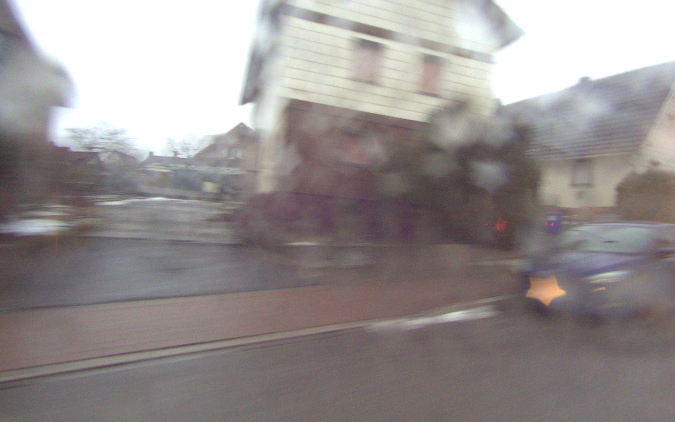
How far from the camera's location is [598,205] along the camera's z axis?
17.8m

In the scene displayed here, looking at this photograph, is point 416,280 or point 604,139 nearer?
point 416,280

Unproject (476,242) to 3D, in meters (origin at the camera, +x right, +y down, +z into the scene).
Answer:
(3.66, 0.80, 10.22)

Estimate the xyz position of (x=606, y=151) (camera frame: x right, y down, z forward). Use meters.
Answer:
(12.13, -2.59, 17.54)

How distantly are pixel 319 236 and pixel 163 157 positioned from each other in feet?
79.8

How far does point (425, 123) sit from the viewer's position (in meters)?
10.5

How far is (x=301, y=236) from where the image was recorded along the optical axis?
9013 mm

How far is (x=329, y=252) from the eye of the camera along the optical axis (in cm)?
811

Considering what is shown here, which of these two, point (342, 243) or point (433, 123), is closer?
point (342, 243)

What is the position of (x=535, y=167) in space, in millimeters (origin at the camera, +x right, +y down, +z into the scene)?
(5603, -1198, 10999)

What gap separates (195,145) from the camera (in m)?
30.6

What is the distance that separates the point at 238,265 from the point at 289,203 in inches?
122

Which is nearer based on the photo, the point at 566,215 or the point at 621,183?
the point at 621,183

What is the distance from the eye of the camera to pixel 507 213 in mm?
10393

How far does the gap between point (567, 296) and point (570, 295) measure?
5 cm

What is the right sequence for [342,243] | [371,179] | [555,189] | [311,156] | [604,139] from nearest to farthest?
[342,243], [371,179], [311,156], [604,139], [555,189]

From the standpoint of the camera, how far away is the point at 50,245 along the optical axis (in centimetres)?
714

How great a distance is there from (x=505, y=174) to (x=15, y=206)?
410 inches

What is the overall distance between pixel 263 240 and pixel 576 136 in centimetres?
1767

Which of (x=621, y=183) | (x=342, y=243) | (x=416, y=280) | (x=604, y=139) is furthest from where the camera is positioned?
(x=604, y=139)

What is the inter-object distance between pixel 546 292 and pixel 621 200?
11.9 metres

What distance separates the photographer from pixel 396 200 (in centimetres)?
939

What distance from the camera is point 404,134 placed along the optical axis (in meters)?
11.3
